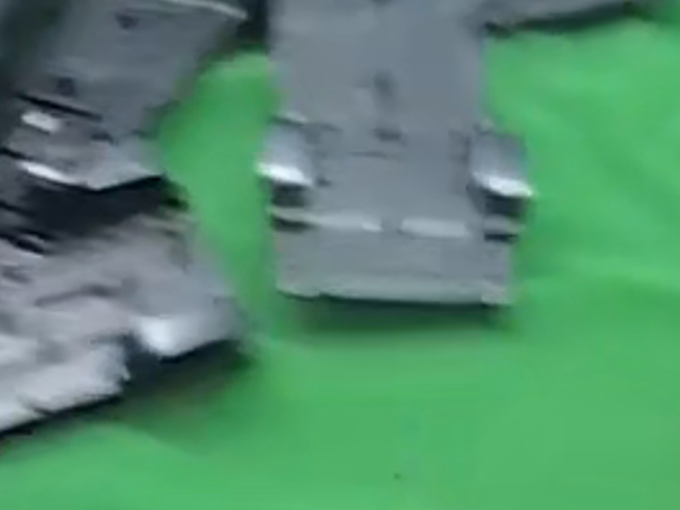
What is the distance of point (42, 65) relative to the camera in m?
0.54

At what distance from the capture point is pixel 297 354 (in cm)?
46.5

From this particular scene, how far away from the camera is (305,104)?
20.22 inches

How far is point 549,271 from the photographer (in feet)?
1.63

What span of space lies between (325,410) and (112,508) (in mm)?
69

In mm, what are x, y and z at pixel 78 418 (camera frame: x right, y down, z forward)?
(-76, 47, 448)

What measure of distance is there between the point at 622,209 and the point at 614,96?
0.06 metres

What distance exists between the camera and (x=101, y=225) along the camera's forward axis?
480 millimetres

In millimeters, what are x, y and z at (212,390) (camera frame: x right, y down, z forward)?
(-37, 40, 458)

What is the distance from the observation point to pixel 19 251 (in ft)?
1.57

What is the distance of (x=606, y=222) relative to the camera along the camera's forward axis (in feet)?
1.70

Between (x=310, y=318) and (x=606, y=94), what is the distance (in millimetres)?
155

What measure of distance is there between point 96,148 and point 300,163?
6.5 cm

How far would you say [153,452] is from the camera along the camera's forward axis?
1.448 feet

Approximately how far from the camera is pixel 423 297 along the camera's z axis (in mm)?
471

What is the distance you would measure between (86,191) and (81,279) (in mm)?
27

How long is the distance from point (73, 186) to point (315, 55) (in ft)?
0.33

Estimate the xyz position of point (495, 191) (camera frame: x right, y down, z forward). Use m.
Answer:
(0.047, -0.019, 0.483)
